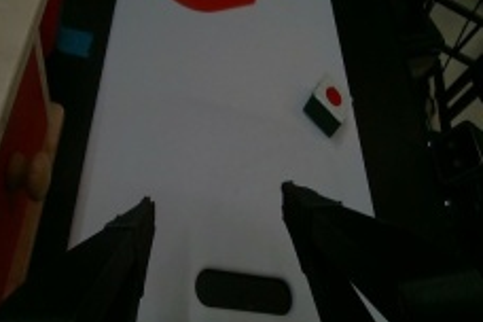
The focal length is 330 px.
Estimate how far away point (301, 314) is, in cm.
27.5
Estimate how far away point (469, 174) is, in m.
0.35
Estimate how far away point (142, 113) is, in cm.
31.3
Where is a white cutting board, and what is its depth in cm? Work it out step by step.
Location: (202, 115)
Edge pixels: (95, 121), (365, 175)
Apparent size = √((365 - 95)² + (175 - 121)²) = 275 px
Physical size ≈ 27.9 cm
Depth = focal length × physical size / apparent size = 330 × 27.9 / 275 = 33.5 cm
